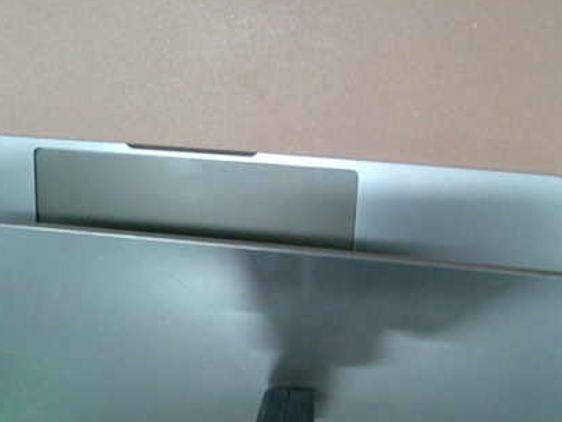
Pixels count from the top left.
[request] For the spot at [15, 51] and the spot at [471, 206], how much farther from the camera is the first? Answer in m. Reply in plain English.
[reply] The spot at [15, 51] is more remote from the camera than the spot at [471, 206] by 0.032 m.
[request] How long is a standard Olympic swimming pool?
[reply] A standard Olympic swimming pool is 50 metres long.
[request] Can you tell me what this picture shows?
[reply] It shows a close view of a partly open silver-grey laptop on a brown surface, with part of its trackpad visible and a dark object at the bottom edge.
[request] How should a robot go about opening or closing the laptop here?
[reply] Move the lid slowly by the middle of its edge, without forcing the hinge or pressing hard on the panel.
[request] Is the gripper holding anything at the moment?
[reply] Nothing can be seen held in the gripper; only a dark tip shows at the bottom edge, and whether it is touching the grey panel is unclear.
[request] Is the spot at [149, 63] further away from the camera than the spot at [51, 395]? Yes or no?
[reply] yes
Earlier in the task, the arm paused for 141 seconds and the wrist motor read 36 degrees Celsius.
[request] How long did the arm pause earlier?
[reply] 141 seconds
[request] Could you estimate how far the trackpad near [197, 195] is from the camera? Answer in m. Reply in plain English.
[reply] The trackpad near [197, 195] is at a depth of 0.221 m.
